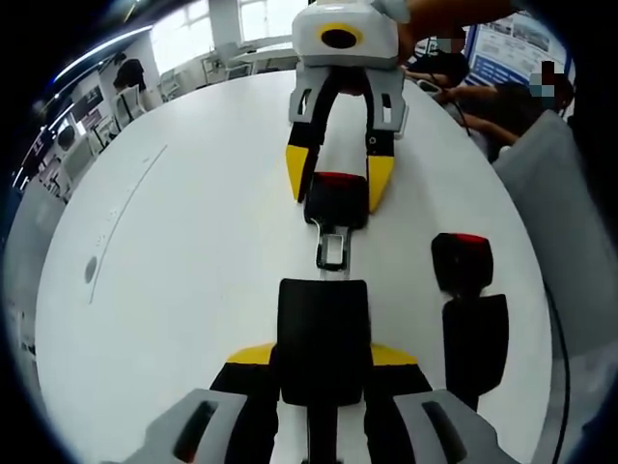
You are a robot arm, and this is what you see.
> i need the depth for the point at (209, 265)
Roughly 0.152 m.
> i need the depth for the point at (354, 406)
Roughly 0.103 m.
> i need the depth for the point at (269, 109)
Roughly 0.288 m.
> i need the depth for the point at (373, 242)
Roughly 0.161 m.
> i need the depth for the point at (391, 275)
Roughly 0.147 m.
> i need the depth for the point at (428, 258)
Roughly 0.153 m.
